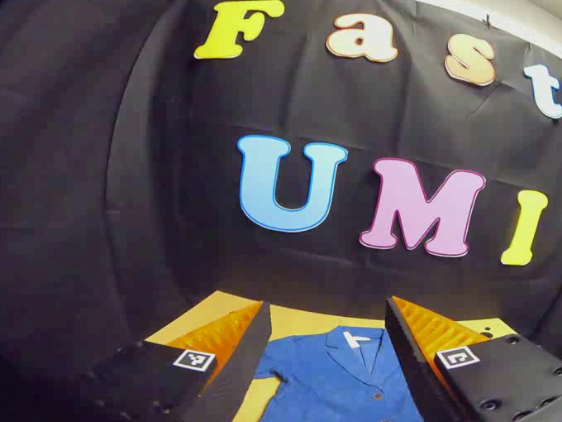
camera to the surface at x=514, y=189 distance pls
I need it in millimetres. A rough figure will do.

about 589 mm

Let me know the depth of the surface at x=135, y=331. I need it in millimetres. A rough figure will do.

about 751 mm

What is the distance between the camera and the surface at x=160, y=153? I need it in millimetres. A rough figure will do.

about 806 mm

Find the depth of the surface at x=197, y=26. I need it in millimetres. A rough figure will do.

about 692 mm

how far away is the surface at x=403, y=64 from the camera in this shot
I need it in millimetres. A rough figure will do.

about 611 mm

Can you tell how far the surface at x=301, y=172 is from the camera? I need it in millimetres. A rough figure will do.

about 729 mm

